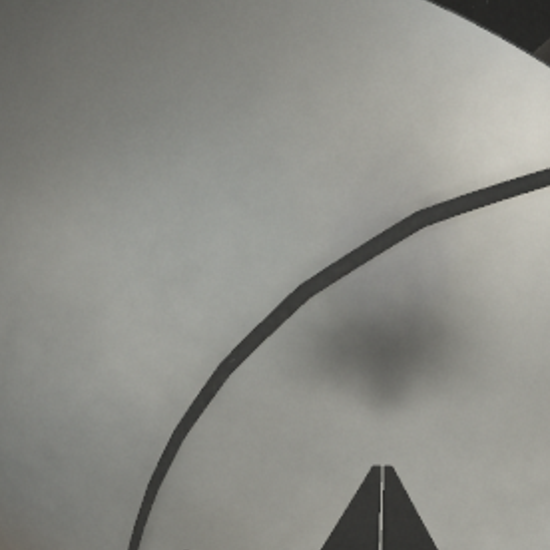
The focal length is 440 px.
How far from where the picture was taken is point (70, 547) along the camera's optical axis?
0.765 feet

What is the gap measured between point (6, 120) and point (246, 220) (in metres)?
0.131

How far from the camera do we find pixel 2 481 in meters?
0.234

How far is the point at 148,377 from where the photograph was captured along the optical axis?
0.183 meters

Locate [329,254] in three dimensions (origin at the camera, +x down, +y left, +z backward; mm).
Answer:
(-7, -19, -154)

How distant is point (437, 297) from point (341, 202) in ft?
0.154

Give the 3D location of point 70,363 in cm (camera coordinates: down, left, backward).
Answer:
(3.6, 9.8, -19.4)

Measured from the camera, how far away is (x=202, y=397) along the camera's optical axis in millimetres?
172

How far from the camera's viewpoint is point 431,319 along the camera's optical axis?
14.9cm

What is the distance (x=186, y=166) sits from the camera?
6.31 inches

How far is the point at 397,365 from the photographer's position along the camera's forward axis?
155 mm

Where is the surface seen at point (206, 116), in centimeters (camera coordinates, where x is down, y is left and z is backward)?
(-5.8, 2.7, -15.5)

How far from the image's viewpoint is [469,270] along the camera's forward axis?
14.2 cm

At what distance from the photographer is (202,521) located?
19.6 centimetres
